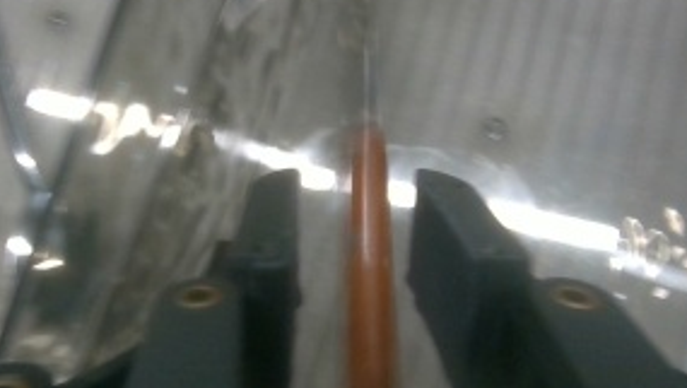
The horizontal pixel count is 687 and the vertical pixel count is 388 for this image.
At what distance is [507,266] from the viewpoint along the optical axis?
0.075 metres

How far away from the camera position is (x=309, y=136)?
19.1 centimetres

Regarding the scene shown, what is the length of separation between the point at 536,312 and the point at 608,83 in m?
0.150

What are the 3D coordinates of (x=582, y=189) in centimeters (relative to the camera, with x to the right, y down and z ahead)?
(8.0, -0.2, 18.3)

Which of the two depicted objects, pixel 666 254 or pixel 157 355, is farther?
pixel 666 254

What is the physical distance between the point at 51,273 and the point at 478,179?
135 millimetres

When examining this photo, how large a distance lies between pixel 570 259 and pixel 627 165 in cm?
3.9

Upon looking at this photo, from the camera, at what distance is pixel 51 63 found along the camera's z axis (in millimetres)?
205

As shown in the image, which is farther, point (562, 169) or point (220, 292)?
point (562, 169)

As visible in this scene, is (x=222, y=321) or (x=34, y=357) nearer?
(x=222, y=321)

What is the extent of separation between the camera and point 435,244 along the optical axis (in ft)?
0.294

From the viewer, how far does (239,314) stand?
6.8 centimetres

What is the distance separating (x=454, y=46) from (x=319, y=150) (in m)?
0.064

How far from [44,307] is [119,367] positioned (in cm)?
6.4

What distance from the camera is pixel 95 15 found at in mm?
208

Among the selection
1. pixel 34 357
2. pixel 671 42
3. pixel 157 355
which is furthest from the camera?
pixel 671 42

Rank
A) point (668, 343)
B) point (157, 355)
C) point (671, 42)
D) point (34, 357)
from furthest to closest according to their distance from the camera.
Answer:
point (671, 42), point (668, 343), point (34, 357), point (157, 355)

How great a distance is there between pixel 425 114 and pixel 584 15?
7.0 centimetres

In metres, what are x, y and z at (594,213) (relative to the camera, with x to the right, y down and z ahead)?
(0.083, 0.006, 0.181)

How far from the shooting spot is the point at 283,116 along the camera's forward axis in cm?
19.3

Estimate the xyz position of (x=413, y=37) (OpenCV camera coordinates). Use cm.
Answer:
(2.6, -5.9, 19.8)

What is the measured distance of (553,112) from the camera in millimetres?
189

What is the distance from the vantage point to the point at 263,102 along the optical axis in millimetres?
191
